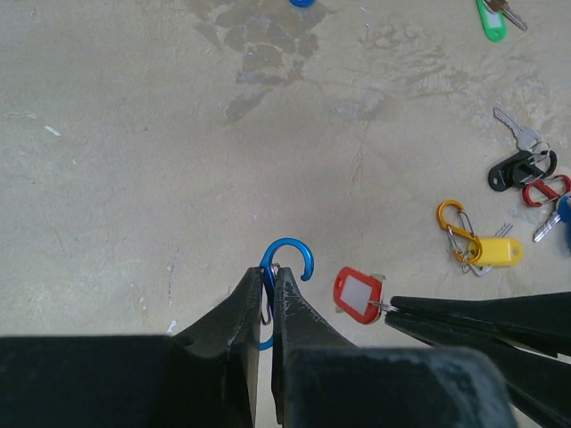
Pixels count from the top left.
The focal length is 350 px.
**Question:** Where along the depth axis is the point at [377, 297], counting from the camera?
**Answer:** Approximately 15.5 cm.

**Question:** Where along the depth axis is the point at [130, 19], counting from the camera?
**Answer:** Approximately 22.5 cm.

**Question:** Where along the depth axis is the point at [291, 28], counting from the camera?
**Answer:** Approximately 25.0 cm.

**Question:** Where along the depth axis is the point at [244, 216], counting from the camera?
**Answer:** Approximately 23.3 cm.

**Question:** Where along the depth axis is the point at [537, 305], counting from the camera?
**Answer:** Approximately 10.7 cm.

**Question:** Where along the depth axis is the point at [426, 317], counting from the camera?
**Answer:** Approximately 13.7 cm.

